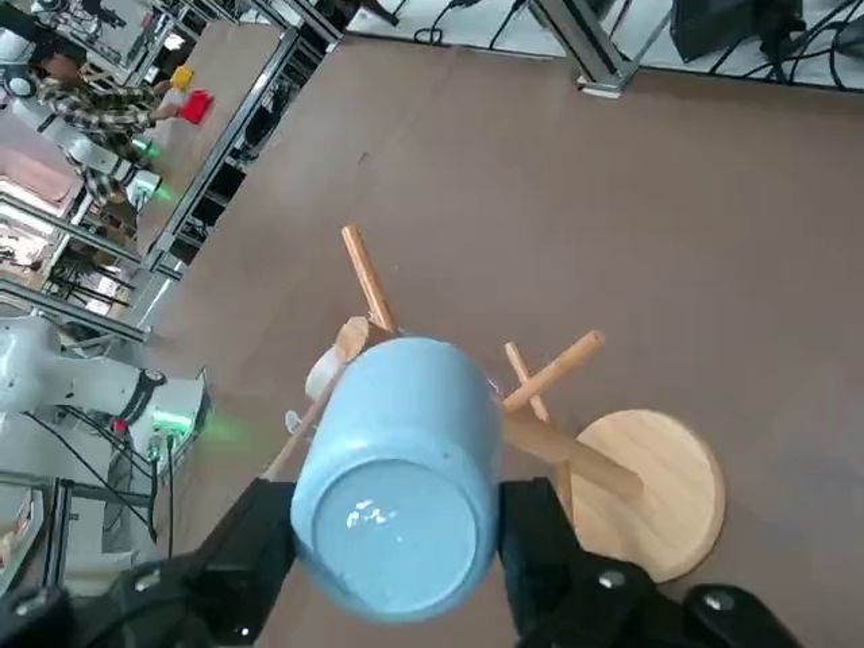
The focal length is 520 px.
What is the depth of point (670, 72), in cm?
65.3
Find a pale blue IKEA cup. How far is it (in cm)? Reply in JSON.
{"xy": [394, 506], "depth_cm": 11.7}
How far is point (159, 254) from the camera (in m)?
2.350
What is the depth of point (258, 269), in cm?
133.0
